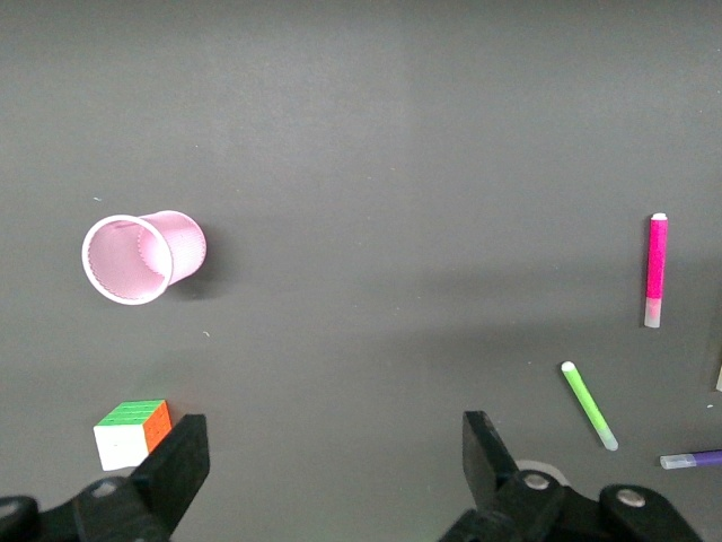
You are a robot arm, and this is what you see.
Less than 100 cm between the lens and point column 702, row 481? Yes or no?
Yes
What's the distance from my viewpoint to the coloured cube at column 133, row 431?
51.0 cm
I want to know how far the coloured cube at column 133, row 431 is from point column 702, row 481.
70.9 cm
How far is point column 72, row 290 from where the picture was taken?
53.9 cm
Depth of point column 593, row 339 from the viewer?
52.3 cm
